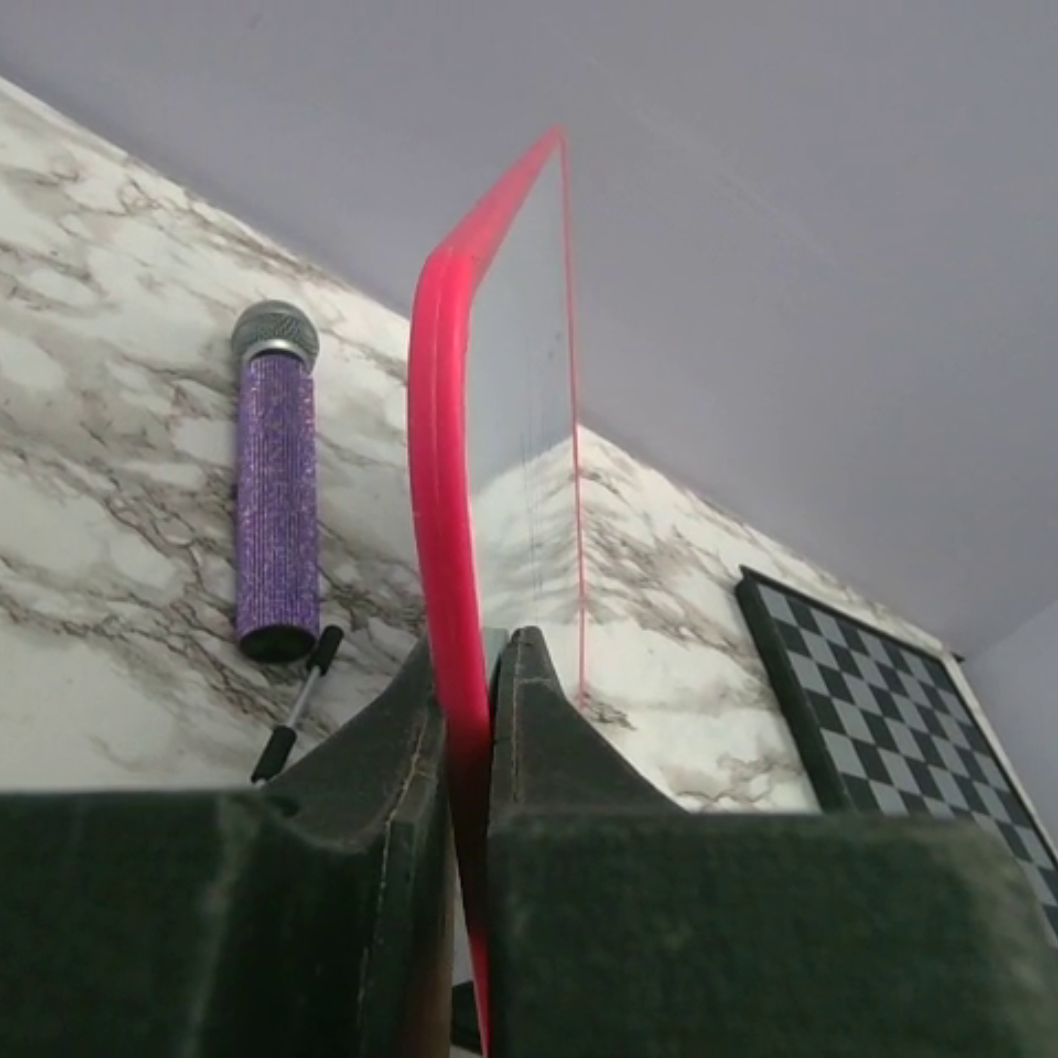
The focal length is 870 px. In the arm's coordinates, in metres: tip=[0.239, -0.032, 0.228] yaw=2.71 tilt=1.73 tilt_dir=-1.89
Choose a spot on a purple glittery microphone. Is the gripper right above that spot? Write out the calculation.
Purple glittery microphone: at (276, 499)
Where the gripper would land: (92, 1051)
Error right in the image ~ -0.011 m (as if seen from straight overhead; perspective puts the point's pixel right of the landing spot)
Error up in the image ~ 0.236 m
Image right, in the arm's axes = (cos(yaw), sin(yaw)) = (cos(2.71), sin(2.71)) = (-0.908, 0.418)
Image up, in the arm's axes = (-sin(yaw), cos(yaw)) = (-0.418, -0.908)
Move = error right * image right + error up * image up = -0.011 * (-0.908, 0.418) + 0.236 * (-0.418, -0.908) = (-0.089, -0.219) m
New position = tip + move = (0.239, -0.032) + (-0.089, -0.219) = (0.150, -0.251) m
Length of the move = sqrt((-0.089)**2 + (-0.219)**2) = 0.236 m
Lined up (within 0.02 m)? 0.236 >= 0.02, so no
